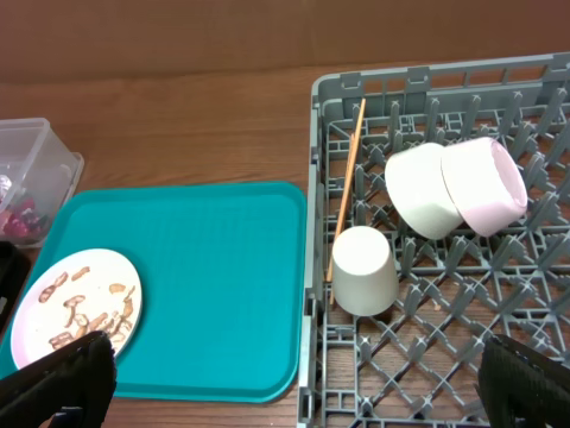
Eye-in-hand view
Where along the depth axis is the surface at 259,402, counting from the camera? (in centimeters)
44
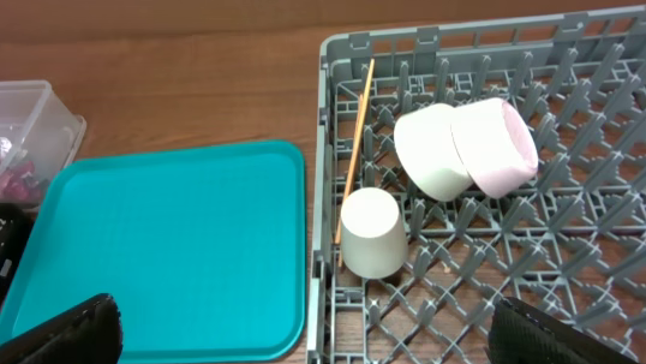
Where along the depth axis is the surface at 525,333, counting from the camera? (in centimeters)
8
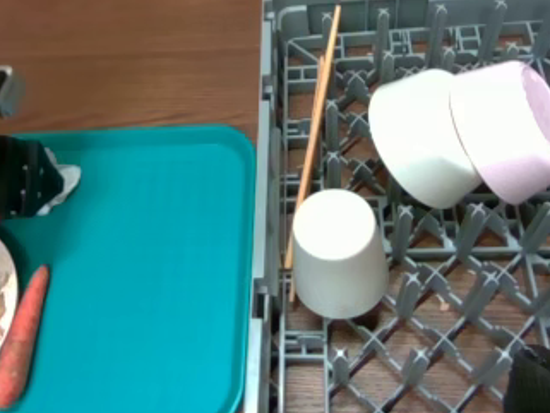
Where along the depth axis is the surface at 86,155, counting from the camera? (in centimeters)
59
